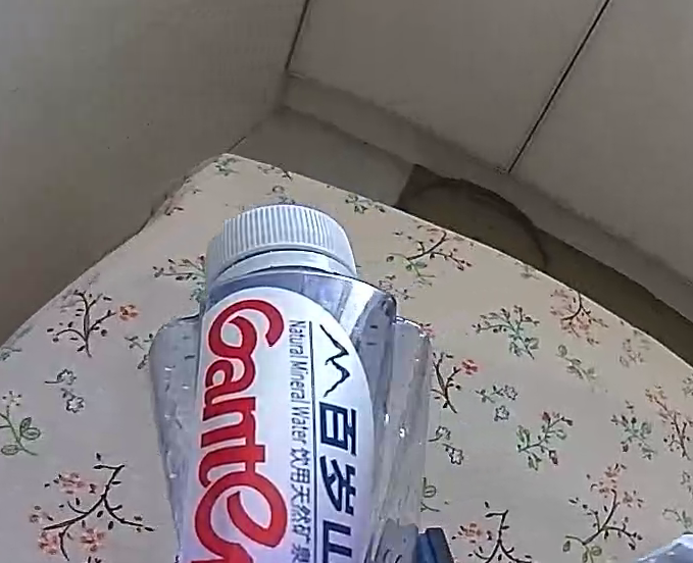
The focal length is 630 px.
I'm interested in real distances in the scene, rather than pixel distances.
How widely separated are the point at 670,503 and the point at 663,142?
676mm

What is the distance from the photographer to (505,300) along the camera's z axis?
434mm

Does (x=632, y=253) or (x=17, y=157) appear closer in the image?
(x=17, y=157)

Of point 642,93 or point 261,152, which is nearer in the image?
point 642,93

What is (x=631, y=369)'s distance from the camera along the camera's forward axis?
0.438m

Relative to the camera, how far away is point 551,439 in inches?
14.26

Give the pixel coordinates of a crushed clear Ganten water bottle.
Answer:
[280,464]

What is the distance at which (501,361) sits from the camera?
0.391 metres

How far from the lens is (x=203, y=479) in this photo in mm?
76

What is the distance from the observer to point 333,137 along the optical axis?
42.26 inches

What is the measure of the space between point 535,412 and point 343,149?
29.67 inches

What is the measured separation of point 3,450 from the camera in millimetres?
256

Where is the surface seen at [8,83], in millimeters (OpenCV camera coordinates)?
(-240, -154, 396)

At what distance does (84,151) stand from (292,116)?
22.82 inches

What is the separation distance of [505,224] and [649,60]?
37.0 centimetres

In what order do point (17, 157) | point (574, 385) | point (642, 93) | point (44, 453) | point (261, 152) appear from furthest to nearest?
point (261, 152) > point (642, 93) > point (17, 157) > point (574, 385) > point (44, 453)

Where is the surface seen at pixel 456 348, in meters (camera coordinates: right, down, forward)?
(0.068, 0.040, 0.385)

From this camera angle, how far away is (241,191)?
0.449 m
